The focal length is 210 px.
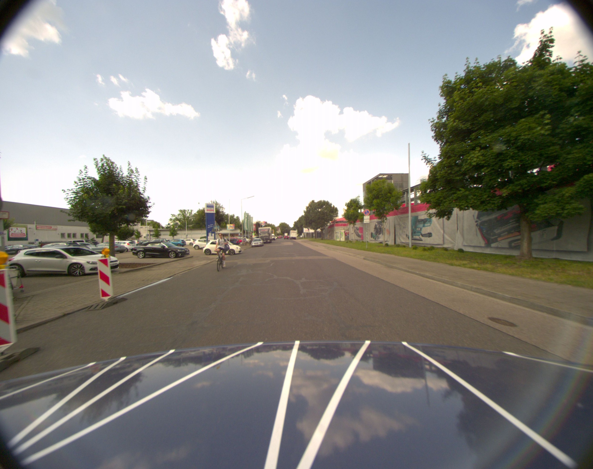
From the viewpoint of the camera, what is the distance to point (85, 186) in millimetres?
12287

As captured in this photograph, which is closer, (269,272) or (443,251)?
(269,272)

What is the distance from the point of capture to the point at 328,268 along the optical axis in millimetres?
11129

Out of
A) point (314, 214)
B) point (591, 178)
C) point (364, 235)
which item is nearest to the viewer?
point (591, 178)

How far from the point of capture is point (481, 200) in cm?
868

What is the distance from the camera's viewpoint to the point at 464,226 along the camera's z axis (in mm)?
14479

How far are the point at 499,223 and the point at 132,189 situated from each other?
907 inches

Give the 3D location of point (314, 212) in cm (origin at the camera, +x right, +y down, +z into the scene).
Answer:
(405, -605, 5132)

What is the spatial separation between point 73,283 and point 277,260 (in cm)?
982

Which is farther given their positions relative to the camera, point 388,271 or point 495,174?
point 388,271

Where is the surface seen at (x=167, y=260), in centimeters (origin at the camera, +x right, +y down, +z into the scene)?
(-1051, 194, 1680)

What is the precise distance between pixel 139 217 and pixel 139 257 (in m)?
5.18

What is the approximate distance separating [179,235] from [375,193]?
78467 mm

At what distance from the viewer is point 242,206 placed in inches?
1477

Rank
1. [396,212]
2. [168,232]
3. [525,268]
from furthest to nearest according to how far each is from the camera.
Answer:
[168,232], [396,212], [525,268]

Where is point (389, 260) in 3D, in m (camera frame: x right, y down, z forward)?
(5.93, 1.51, 13.41)

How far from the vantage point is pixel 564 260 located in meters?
9.17

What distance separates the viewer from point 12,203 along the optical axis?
49.9m

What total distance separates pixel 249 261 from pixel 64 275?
29.0 feet

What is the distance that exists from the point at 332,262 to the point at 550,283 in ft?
29.6

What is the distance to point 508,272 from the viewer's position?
816 cm

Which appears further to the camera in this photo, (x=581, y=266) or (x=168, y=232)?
(x=168, y=232)

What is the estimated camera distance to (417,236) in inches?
768
